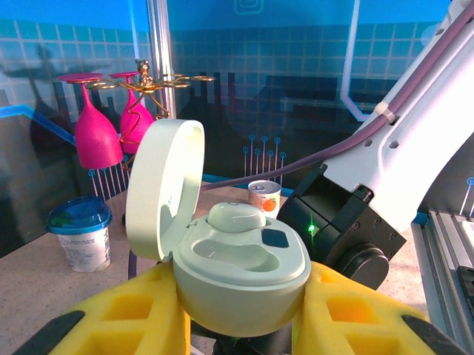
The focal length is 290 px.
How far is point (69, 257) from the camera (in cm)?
47.7
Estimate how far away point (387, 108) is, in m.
0.196
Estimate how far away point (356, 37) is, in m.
0.619
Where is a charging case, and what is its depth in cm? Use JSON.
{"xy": [261, 295], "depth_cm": 6.6}
